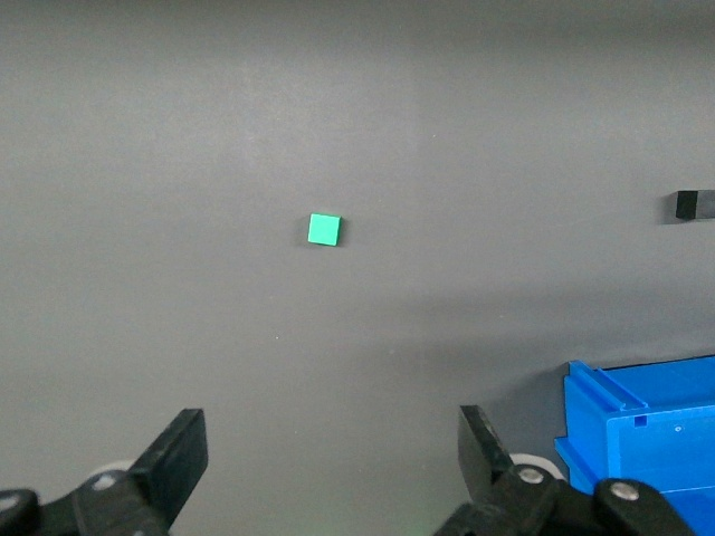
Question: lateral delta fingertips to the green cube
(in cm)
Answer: Left 3.8 centimetres.

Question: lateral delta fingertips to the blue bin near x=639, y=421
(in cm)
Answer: Right 30.8 centimetres.

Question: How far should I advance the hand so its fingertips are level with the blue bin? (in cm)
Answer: 28.7 centimetres.

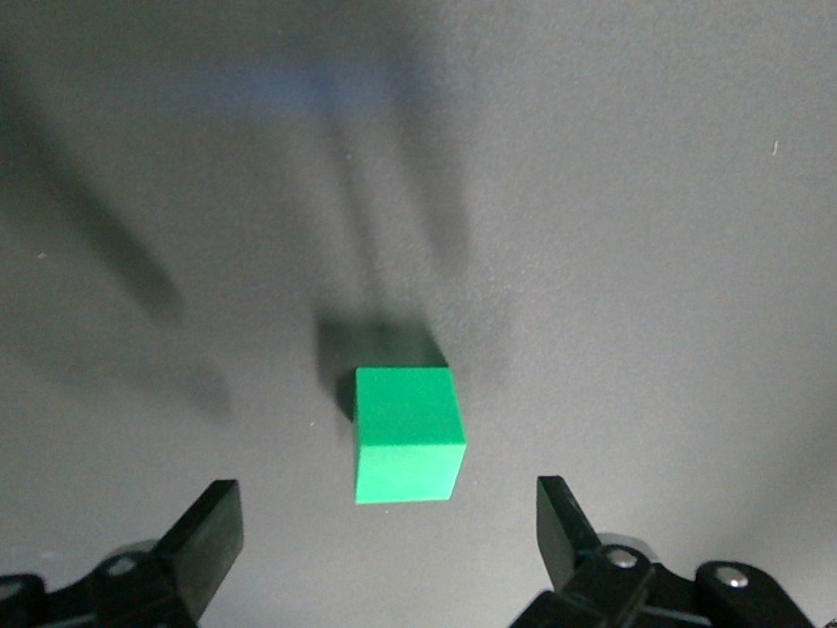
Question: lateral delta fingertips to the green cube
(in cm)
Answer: Right 0.7 centimetres.

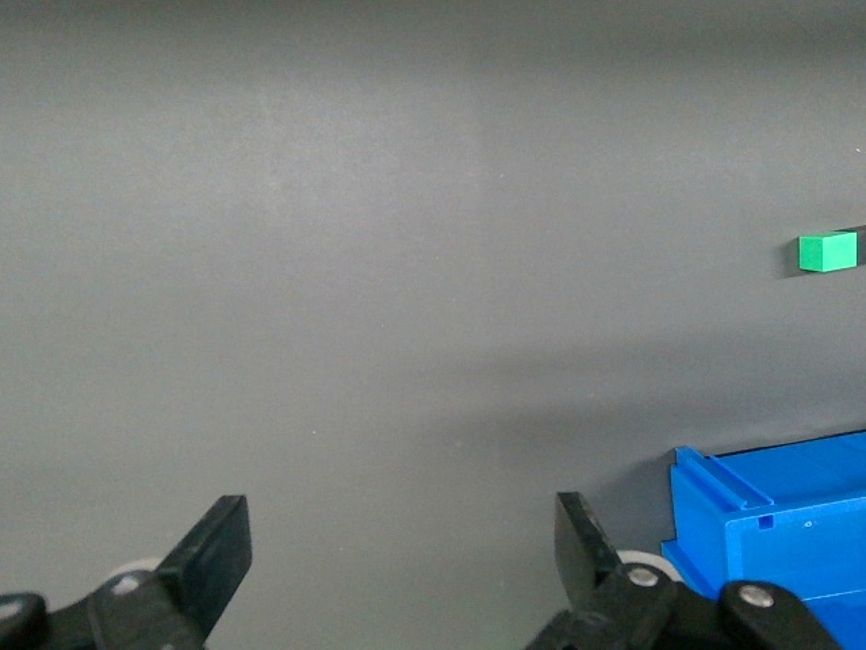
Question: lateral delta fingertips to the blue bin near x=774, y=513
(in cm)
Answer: Right 30.3 centimetres.

